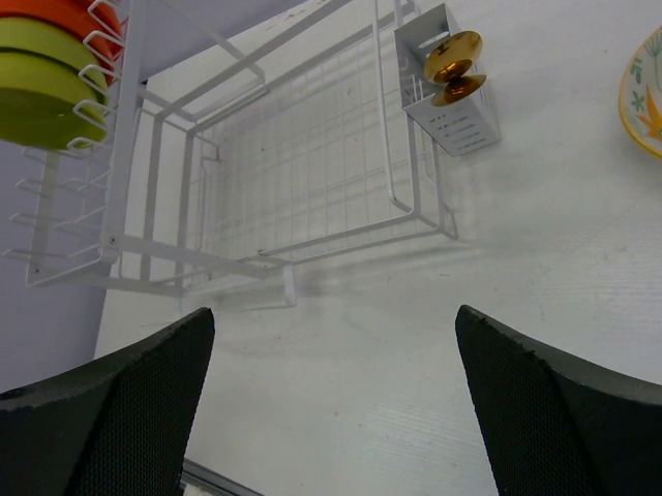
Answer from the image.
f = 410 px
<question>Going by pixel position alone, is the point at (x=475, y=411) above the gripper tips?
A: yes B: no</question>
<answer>B</answer>
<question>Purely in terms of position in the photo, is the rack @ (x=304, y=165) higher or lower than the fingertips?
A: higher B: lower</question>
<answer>A</answer>
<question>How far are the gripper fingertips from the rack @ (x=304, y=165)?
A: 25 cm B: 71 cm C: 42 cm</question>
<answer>C</answer>
